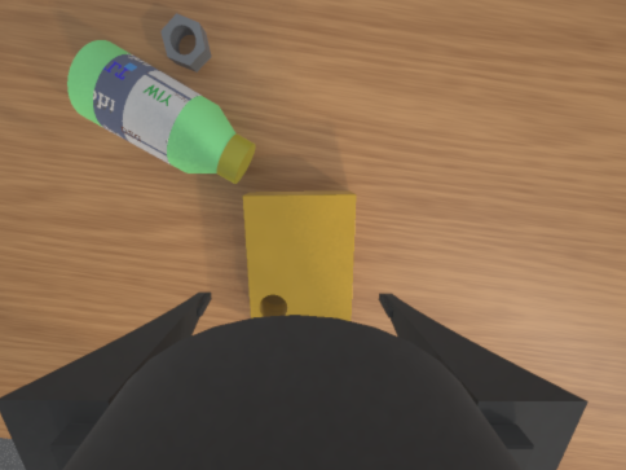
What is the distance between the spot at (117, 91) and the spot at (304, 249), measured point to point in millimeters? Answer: 145
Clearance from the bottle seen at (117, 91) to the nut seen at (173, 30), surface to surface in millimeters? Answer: 12
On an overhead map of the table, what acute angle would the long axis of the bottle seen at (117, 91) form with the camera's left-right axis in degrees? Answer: 30
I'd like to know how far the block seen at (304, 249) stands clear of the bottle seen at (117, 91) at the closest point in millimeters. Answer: 9
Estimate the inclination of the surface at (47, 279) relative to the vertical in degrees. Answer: 90
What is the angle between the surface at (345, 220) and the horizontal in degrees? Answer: 0
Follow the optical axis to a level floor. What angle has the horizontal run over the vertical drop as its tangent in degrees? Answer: 13
